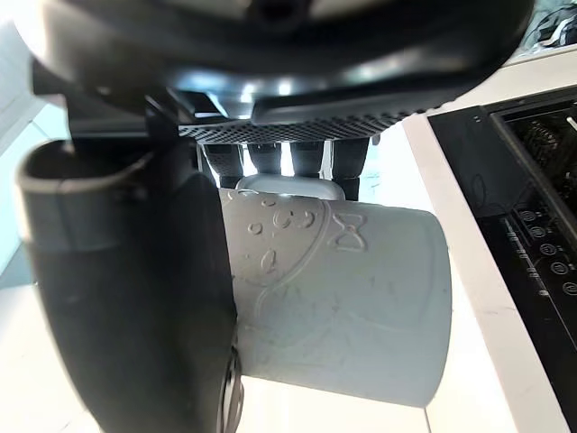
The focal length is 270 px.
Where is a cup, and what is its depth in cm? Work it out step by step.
Position in the image: (347, 307)
Edges: (313, 388), (346, 201)
Apparent span = sqrt((346 - 313)^2 + (388 - 201)^2) = 190 px
Real span: about 5.5 cm
Distance from the camera = focal length * real span / apparent span = 270 * 5.5 / 190 = 7.8 cm
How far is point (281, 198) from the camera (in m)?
0.09
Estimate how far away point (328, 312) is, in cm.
7.3
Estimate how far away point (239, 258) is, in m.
0.08
